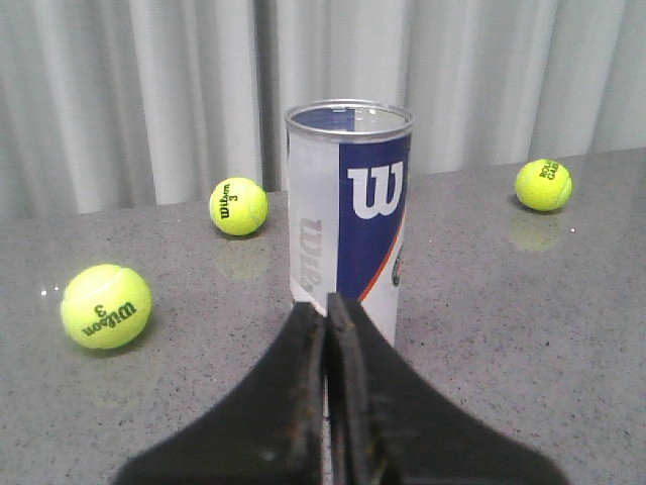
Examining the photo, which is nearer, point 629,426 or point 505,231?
point 629,426

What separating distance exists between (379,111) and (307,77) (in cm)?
39.5

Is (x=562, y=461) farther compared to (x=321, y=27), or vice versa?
(x=321, y=27)

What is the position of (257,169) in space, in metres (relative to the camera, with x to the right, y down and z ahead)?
(-0.094, -0.073, 0.708)

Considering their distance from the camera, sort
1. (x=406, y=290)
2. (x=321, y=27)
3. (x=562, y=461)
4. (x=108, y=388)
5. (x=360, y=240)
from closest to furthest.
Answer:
(x=360, y=240), (x=562, y=461), (x=108, y=388), (x=406, y=290), (x=321, y=27)

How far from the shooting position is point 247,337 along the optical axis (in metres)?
0.431

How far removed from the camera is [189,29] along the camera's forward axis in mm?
623

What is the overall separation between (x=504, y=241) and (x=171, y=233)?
0.398 meters

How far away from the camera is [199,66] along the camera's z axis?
646 millimetres

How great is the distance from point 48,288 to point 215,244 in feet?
0.570

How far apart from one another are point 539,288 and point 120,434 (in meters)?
0.396

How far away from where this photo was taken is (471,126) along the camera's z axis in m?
0.796

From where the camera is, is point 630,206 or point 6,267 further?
point 630,206

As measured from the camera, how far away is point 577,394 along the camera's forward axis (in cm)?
37.4

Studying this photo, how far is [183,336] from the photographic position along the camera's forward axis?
43.1 cm

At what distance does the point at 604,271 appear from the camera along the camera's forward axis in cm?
52.8

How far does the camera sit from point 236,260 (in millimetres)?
549

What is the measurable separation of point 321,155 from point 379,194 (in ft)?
0.127

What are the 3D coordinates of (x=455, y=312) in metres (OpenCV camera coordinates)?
(0.123, 0.086, 0.464)

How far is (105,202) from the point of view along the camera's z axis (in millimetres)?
668

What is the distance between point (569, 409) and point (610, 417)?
0.087ft

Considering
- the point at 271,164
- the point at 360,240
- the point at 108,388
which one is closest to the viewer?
the point at 360,240

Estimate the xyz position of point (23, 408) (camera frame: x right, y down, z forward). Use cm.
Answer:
(-21.6, 13.6, 35.9)
